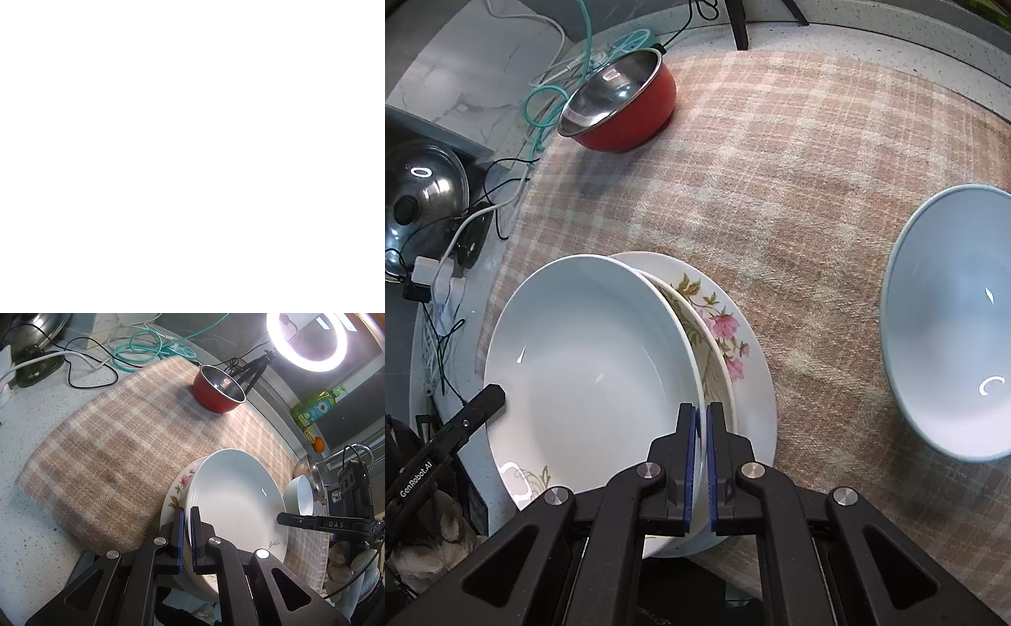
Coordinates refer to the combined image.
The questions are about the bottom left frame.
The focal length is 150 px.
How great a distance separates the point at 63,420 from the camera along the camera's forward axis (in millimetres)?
169

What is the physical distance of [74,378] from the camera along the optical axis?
0.653 ft

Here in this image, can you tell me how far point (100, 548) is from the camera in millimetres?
129

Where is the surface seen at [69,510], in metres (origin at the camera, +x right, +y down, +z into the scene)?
(-0.133, 0.044, 0.122)

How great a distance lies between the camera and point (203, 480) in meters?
0.155

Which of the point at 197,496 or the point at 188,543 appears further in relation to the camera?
the point at 197,496

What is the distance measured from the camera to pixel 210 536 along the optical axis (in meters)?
0.084

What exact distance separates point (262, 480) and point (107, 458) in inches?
8.34

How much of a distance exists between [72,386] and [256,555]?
349 mm

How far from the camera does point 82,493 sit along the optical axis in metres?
0.136

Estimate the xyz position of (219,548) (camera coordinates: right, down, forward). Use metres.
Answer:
(0.015, 0.041, 0.071)

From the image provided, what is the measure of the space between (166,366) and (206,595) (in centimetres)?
40.6

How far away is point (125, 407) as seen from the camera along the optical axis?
201mm

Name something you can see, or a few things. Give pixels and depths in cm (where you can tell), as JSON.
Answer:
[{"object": "teal cable coil", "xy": [143, 350]}, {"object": "plaid cloth", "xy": [120, 455], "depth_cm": 17.4}]

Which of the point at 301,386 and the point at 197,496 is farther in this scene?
the point at 301,386

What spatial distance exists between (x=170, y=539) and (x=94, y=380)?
319mm

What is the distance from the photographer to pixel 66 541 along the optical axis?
11.8cm

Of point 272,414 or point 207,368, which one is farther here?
point 272,414
